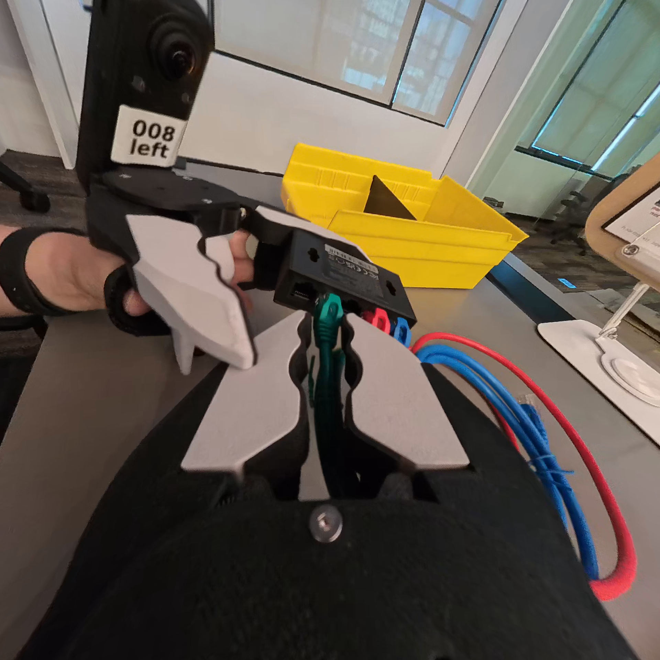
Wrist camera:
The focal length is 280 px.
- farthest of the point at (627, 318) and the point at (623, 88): point at (623, 88)
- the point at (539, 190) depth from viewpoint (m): 3.96
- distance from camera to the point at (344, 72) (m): 2.31
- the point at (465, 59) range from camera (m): 2.55
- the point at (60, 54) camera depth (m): 1.68
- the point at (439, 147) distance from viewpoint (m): 3.00
